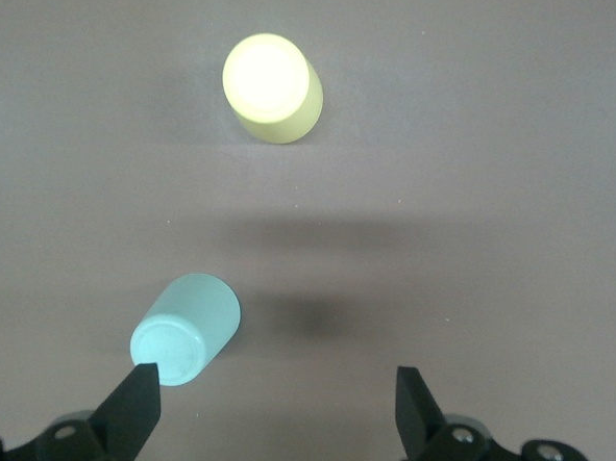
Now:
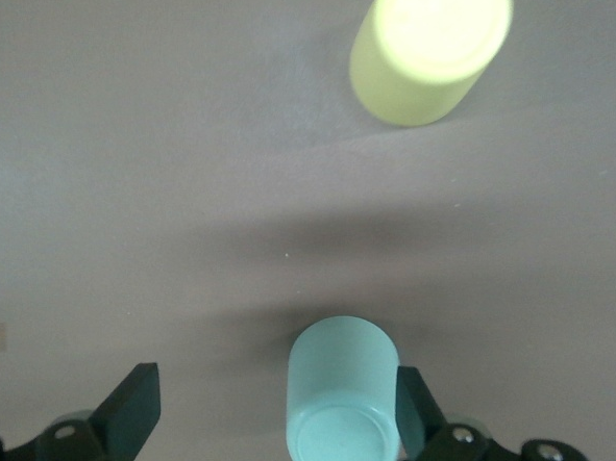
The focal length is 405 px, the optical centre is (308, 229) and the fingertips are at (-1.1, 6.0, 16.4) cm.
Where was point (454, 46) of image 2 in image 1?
[273, 99]
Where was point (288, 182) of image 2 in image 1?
[176, 167]
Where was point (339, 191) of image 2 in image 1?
[213, 181]
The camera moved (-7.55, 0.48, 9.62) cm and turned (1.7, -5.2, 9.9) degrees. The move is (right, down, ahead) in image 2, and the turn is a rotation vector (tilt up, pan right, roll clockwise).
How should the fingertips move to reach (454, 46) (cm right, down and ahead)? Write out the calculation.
Match in image 1: (273, 99)
Lens distortion: small
Without the rotation = (273, 99) rotated by (-1.7, 5.2, -9.9) degrees = (289, 117)
Disparity in x = 289 − 454 = -165 px
Pixels from centre = 289 − 308 = -19 px
Depth = (focal length × move right − pixels from centre × move ahead) / disparity = (405 × (-7.55) − (-19) × 9.62) / (-165) = (-3057.75 − (-182.78)) / (-165) = -2874.97 / (-165) = 17.4 cm
Right of the camera = (x − centre x) × depth / focal length = (454 − 308) × 17.4 / 405 = 6.3 cm
Down from the camera = (y − centre y) × depth / focal length = (46 − 229) × 17.4 / 405 = -7.9 cm
From the fingertips = (right, down, depth) − fingertips = (6.3, -7.9, 17.4) − (-1.1, 6.0, 16.4) = (7.4, -13.9, 1.0) cm
If I closed now, would that point be between the fingertips? no
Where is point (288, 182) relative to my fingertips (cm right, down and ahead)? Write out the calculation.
Match in image 1: (176, 167)
Lens distortion: small
Without the rotation = (176, 167) rotated by (-1.7, 5.2, -9.9) degrees = (208, 200)
Disparity in x = 208 − 288 = -80 px
Pixels from centre = 208 − 308 = -100 px
Depth = (focal length × move right − pixels from centre × move ahead) / disparity = (405 × (-7.55) − (-100) × 9.62) / (-80) = (-3057.75 − (-962)) / (-80) = -2095.75 / (-80) = 26.2 cm
Right of the camera = (x − centre x) × depth / focal length = (288 − 308) × 26.2 / 405 = -1.3 cm
Down from the camera = (y − centre y) × depth / focal length = (182 − 229) × 26.2 / 405 = -3.0 cm
From the fingertips = (right, down, depth) − fingertips = (-1.3, -3.0, 26.2) − (-1.1, 6.0, 16.4) = (-0.2, -9.0, 9.8) cm
If I closed now, would that point be between the fingertips? no
